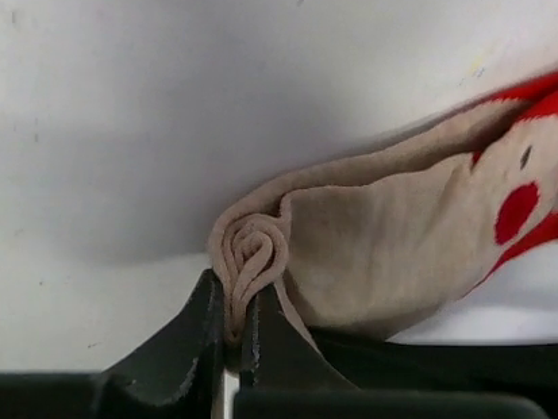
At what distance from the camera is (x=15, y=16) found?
0.10 metres

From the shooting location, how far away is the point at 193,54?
11.9cm

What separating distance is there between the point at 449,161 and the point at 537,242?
7.6cm

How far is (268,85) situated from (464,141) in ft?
0.23

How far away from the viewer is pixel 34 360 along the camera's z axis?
166 millimetres

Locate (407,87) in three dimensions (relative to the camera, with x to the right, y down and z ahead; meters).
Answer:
(0.036, -0.034, 0.148)

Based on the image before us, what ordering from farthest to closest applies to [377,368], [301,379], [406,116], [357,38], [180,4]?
1. [377,368]
2. [406,116]
3. [357,38]
4. [180,4]
5. [301,379]

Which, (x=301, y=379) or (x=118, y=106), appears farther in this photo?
(x=118, y=106)

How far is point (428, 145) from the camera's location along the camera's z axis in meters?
0.16

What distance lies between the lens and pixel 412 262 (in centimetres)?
17.7

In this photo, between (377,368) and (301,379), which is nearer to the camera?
(301,379)

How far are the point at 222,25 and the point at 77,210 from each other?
0.195ft

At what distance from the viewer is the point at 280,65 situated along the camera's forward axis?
0.13 m

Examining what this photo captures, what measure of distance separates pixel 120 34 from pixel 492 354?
0.14 metres

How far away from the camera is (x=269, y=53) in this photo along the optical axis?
0.13 metres

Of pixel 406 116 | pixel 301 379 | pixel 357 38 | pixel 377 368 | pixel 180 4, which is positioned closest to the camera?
pixel 301 379

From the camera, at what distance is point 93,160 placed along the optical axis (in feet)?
0.42

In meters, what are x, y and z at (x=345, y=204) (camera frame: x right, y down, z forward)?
(0.019, -0.001, 0.157)

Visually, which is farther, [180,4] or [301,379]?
[180,4]

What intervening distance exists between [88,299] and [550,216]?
0.550ft

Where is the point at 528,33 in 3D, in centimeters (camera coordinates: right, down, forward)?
(7.1, -5.0, 15.2)

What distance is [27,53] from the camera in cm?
10.6

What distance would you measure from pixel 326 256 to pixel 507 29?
0.271 feet
